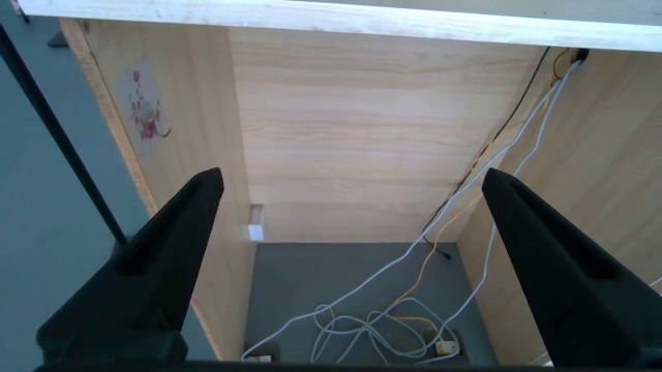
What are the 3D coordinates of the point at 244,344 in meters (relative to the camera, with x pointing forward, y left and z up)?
(0.984, 0.241, -0.412)

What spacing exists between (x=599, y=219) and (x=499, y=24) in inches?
26.04

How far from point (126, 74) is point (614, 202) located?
0.814 metres

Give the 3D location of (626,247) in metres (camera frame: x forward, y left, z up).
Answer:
(0.659, -0.541, -0.094)

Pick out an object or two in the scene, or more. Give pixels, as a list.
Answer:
- cables [383, 310]

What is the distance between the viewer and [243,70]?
74.2 cm

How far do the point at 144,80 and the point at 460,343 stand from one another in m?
1.051

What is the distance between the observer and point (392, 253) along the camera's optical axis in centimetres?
119.5

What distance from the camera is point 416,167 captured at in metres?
0.990

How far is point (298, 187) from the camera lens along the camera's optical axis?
3.300 ft

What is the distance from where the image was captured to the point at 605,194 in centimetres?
69.9

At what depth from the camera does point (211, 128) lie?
580 millimetres

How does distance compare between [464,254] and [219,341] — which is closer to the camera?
[219,341]

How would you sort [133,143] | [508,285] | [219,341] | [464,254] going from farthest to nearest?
[464,254], [508,285], [219,341], [133,143]

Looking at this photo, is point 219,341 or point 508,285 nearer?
point 219,341

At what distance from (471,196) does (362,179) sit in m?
0.350

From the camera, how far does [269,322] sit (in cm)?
102.4

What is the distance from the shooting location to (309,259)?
1.157 metres
